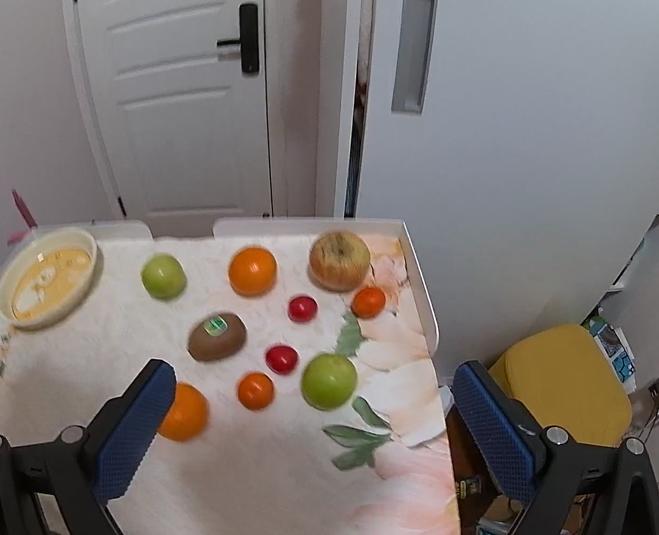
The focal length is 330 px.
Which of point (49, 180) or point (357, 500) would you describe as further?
point (49, 180)

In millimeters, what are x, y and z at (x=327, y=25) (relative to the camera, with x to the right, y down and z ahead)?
(4, -560, 614)

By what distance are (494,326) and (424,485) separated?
2.345 ft

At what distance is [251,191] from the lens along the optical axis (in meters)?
1.38

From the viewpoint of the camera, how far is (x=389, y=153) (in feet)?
1.51

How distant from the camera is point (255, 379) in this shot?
283mm

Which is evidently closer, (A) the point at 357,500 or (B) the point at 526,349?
(A) the point at 357,500

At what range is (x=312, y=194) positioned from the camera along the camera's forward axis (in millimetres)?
1412

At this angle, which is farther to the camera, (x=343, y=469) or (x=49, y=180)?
(x=49, y=180)

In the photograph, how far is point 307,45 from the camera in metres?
0.96

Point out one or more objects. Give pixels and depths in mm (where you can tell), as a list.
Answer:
- yellowish apple (339, 260): 372 mm
- bowl (3, 294)
- cloth-covered table (226, 467): 245 mm

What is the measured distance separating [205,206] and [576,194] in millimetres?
1403

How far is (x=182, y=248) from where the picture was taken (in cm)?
44.5

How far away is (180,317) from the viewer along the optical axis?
36.2 centimetres

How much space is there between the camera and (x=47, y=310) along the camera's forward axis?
30.1 centimetres

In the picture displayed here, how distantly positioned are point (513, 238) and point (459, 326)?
30.3cm

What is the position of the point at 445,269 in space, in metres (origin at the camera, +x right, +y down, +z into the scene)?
(0.241, 0.004, 0.653)

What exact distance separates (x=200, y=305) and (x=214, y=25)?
1.04m
